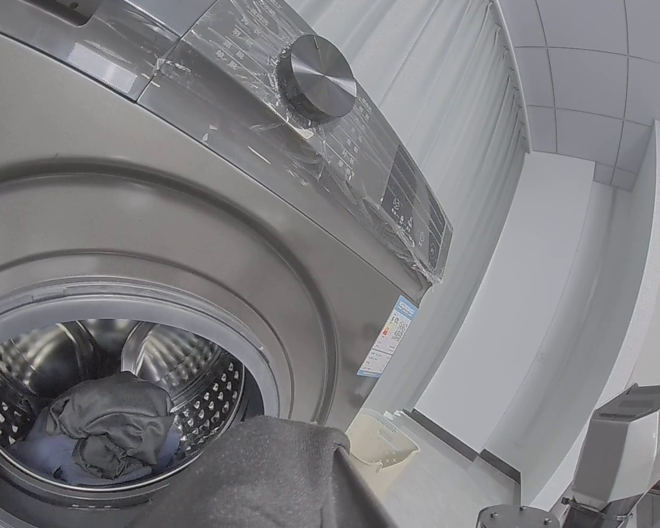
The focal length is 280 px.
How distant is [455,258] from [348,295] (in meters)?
1.71

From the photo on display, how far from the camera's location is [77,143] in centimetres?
10.0

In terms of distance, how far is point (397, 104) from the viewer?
1027 mm

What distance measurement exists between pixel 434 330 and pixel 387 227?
73.55 inches

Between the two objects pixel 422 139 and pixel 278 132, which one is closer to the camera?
pixel 278 132

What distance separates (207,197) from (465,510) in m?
1.79

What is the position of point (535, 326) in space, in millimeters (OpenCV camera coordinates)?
(1659, 459, 1905)

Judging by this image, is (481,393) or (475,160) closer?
(475,160)

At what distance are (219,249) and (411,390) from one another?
2257 mm

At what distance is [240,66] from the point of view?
0.14m

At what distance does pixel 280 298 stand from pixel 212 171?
0.378 ft

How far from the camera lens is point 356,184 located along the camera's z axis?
0.722ft

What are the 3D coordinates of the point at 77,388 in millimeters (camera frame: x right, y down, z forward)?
(-361, 172, 273)

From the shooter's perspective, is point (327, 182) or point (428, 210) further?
point (428, 210)

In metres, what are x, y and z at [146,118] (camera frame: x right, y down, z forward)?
(-0.094, -0.080, 0.119)

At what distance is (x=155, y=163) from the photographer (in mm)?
130

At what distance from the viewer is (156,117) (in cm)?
12.2

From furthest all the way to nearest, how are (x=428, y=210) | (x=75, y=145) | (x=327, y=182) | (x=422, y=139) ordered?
1. (x=422, y=139)
2. (x=428, y=210)
3. (x=327, y=182)
4. (x=75, y=145)

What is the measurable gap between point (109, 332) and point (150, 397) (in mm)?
134

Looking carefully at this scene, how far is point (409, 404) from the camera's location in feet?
7.00

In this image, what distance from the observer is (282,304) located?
0.23 m

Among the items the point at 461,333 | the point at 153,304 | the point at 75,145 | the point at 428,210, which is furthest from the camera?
the point at 461,333

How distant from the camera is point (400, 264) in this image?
0.31m
